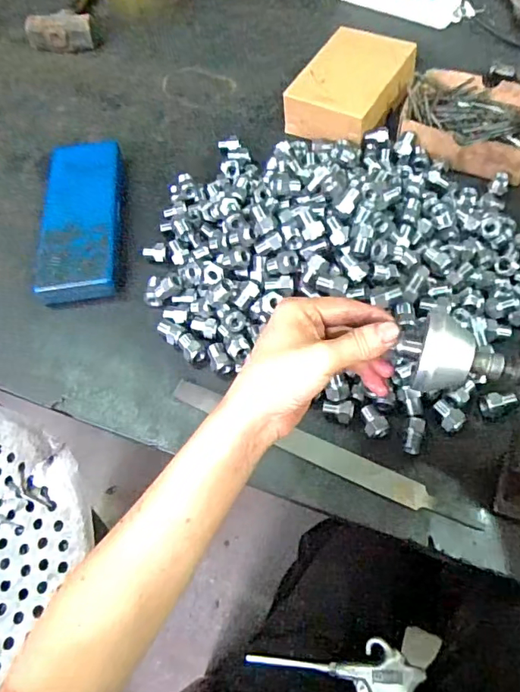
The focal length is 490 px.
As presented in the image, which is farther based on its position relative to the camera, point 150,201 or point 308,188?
point 150,201

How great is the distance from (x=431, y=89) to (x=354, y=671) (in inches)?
27.50

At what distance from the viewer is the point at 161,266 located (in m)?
0.576

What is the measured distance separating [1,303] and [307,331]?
403 millimetres

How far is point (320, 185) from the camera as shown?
0.512 metres

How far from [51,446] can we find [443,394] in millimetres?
386

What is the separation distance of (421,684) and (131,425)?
36.1 centimetres

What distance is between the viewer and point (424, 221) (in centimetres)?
51.8

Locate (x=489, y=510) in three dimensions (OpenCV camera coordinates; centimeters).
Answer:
(19.7, 14.2, 42.3)

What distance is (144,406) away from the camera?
0.498m

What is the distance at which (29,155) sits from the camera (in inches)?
28.79

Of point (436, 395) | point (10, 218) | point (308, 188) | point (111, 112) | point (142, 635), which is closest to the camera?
point (142, 635)

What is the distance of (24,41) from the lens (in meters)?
0.875

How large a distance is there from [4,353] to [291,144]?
438mm

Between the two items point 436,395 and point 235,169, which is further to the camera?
point 235,169

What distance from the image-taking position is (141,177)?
0.671m

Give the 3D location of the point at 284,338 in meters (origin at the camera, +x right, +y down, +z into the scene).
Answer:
(0.016, -0.005, 0.313)

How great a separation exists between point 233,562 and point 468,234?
744 millimetres

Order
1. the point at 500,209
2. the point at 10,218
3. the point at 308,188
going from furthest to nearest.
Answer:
the point at 10,218
the point at 500,209
the point at 308,188

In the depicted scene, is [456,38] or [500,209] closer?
[500,209]

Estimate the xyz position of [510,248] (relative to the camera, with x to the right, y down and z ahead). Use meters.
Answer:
(0.277, -0.108, 0.543)

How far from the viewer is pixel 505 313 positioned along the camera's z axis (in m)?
0.492

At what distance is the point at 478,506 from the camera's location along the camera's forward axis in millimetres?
426
